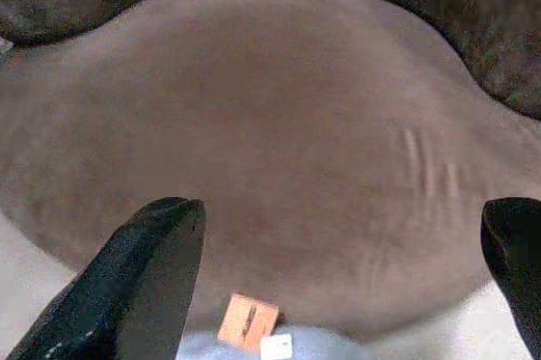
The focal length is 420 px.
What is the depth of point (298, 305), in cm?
40.2
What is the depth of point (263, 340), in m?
0.38
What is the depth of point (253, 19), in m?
0.59
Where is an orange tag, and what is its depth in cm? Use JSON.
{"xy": [250, 320], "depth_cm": 39.4}
